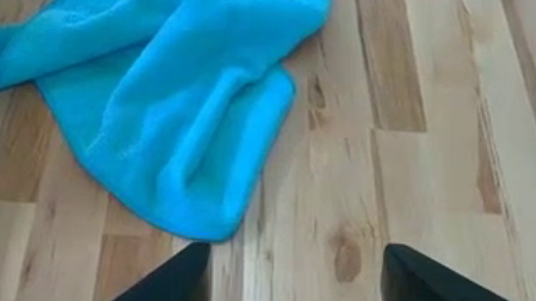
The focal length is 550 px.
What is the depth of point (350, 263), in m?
0.347
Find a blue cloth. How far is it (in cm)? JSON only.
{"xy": [150, 52], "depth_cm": 37.5}
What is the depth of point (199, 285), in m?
0.091
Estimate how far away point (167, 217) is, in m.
0.343
